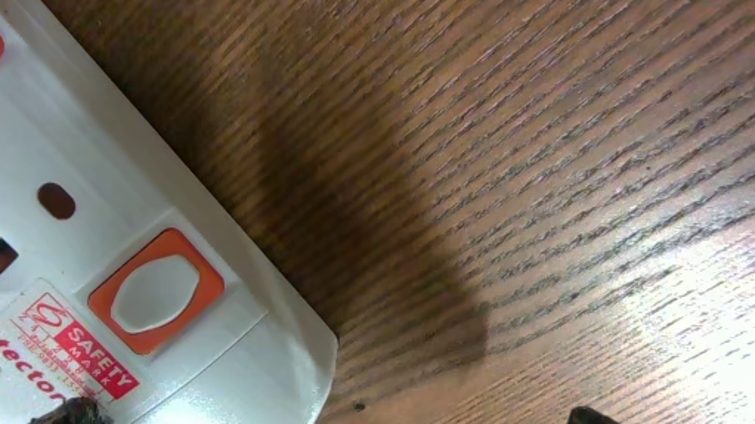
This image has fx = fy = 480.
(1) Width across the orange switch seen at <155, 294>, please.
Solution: Roughly 1.6 cm.
